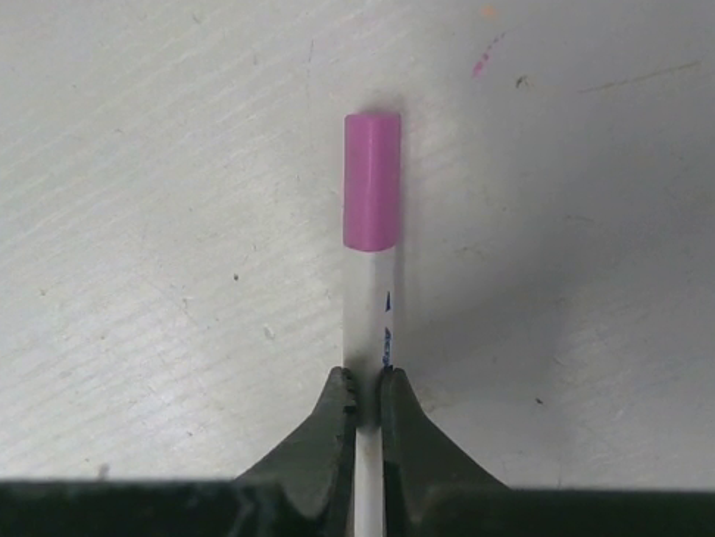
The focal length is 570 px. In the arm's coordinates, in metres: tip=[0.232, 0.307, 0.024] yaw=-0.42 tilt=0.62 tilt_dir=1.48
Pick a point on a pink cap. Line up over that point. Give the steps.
Pink cap: at (372, 133)
Going straight down, the gripper lands at: (376, 372)
Error right in the picture ≈ 0.002 m
Error up in the picture ≈ 0.061 m
Picture right, in the arm's axes = (cos(yaw), sin(yaw)) = (cos(-0.42), sin(-0.42)) = (0.913, -0.408)
Picture up, in the arm's axes = (-sin(yaw), cos(yaw)) = (0.408, 0.913)
Move = error right * picture right + error up * picture up = 0.002 * (0.913, -0.408) + 0.061 * (0.408, 0.913) = (0.027, 0.055) m
Goal = tip + move = (0.232, 0.307) + (0.027, 0.055) = (0.259, 0.362) m
Distance to move = sqrt(0.027^2 + 0.055^2) = 0.061 m
Lined up to begin with (within 0.02 m)? 0.061 >= 0.02, so no
